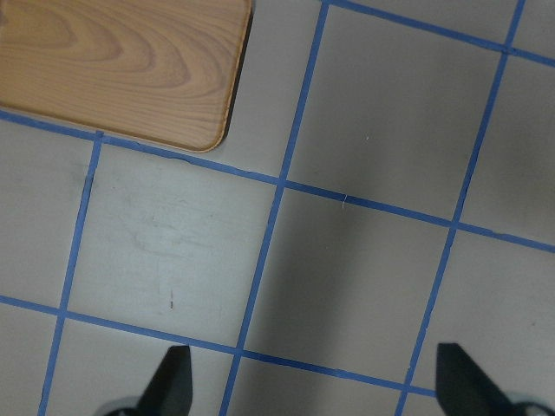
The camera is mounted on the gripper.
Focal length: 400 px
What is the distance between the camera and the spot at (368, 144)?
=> It's 52.8 cm away.
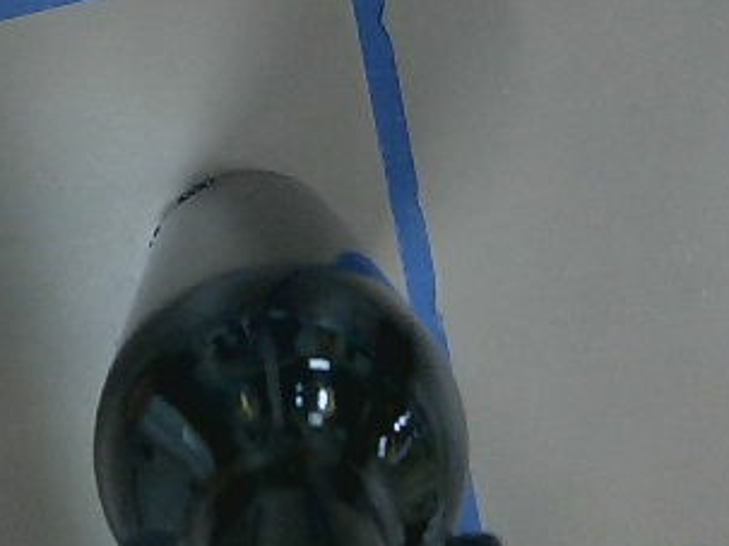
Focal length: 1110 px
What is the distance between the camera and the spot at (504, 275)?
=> It's 37.3 cm away.
